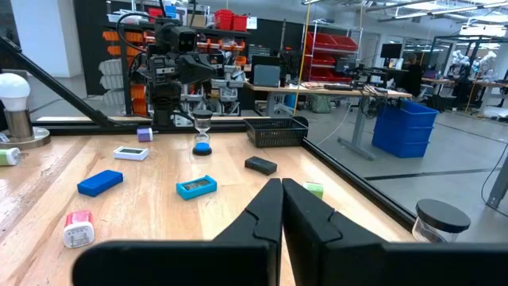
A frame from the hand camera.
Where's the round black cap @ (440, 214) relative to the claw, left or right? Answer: It's right for the round black cap @ (440, 214).
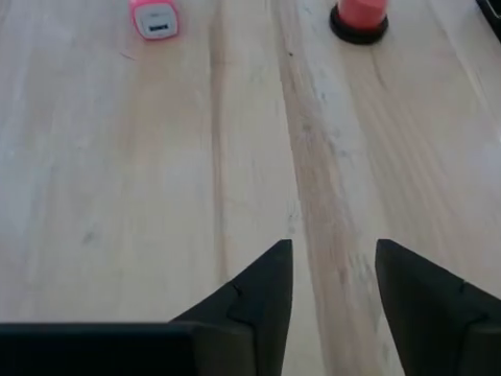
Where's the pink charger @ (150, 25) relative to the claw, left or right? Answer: It's left for the pink charger @ (150, 25).
